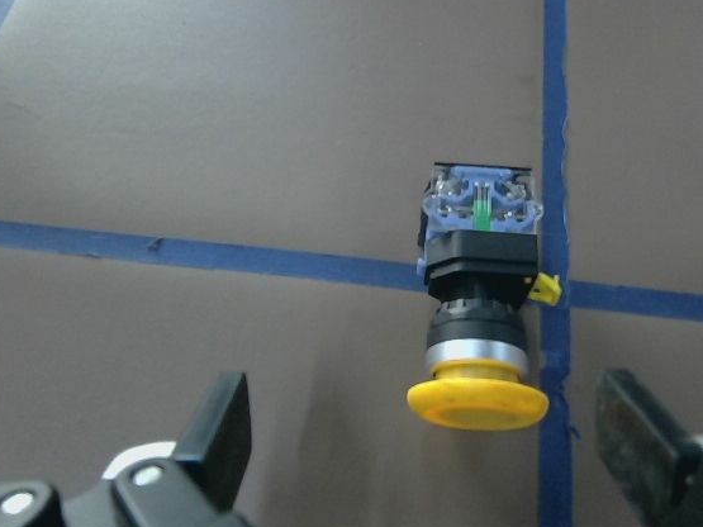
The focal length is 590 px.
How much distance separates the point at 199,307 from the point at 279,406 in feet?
0.14

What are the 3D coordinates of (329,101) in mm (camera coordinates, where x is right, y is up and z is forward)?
(-8, 63, 232)

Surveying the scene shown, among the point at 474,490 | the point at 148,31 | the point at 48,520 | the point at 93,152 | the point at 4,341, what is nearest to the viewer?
the point at 48,520

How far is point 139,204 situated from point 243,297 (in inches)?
2.11

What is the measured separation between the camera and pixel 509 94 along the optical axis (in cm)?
23.0

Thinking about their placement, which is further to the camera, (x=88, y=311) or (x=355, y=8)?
(x=355, y=8)

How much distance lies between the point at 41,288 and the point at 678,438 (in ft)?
0.63

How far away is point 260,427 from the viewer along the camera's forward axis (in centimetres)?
18.3

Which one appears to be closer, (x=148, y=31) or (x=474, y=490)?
(x=474, y=490)

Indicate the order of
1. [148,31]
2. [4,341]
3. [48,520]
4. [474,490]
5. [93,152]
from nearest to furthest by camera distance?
[48,520] → [474,490] → [4,341] → [93,152] → [148,31]

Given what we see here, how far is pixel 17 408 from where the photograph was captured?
0.19 meters

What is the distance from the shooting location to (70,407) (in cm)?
18.8

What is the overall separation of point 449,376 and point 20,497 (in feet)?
0.33

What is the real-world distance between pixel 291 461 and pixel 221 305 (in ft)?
0.18

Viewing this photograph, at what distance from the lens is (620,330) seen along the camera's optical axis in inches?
7.54

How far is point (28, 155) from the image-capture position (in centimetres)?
22.6

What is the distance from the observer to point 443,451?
7.05 inches

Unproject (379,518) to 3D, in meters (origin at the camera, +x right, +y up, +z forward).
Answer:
(0.008, -0.073, 0.172)

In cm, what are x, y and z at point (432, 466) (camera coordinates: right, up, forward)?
(2.4, -6.1, 17.7)

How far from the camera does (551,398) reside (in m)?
0.18

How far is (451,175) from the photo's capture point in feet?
0.61

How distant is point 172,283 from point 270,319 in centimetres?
3.6

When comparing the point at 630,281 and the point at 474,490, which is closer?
the point at 474,490
